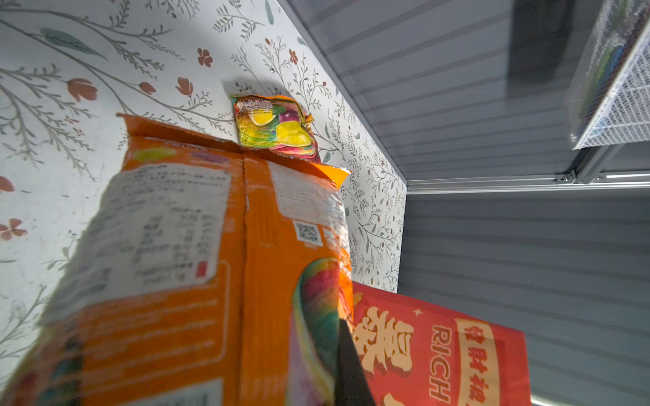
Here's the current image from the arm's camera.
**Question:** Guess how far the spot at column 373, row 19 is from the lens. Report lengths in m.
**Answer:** Somewhere near 0.362 metres.

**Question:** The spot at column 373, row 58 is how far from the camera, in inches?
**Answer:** That's 16.8 inches.

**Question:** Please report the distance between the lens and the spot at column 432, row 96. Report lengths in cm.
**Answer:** Estimated at 47.8 centimetres.

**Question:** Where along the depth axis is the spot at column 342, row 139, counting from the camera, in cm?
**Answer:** Roughly 45.9 centimetres.

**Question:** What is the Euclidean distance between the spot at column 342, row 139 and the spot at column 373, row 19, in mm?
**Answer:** I'd say 186 millimetres.

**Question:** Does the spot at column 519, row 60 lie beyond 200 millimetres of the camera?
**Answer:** yes

